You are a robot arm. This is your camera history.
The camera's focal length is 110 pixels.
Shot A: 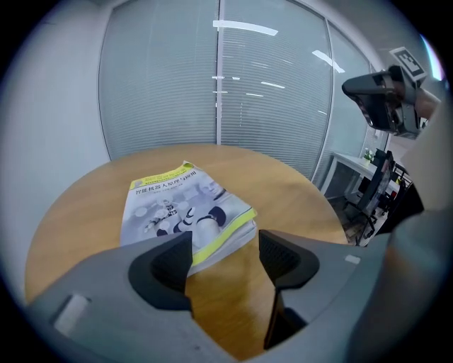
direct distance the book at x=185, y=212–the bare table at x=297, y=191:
27.4 cm
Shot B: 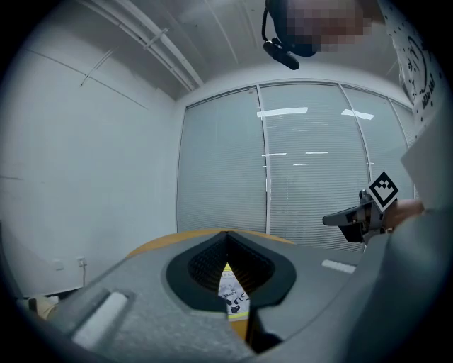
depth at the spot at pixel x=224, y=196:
108.0 cm
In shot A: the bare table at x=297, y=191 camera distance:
25.1 cm
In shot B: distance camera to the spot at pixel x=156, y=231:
116.7 cm
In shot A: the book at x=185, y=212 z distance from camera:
17.5 cm
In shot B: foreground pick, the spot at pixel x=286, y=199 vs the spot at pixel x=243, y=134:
the spot at pixel x=286, y=199
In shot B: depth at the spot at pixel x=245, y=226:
96.6 cm
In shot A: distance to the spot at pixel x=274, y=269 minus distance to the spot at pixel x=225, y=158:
-38.2 cm
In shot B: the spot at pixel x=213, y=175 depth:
115.7 cm
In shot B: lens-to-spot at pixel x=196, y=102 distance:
141.2 cm
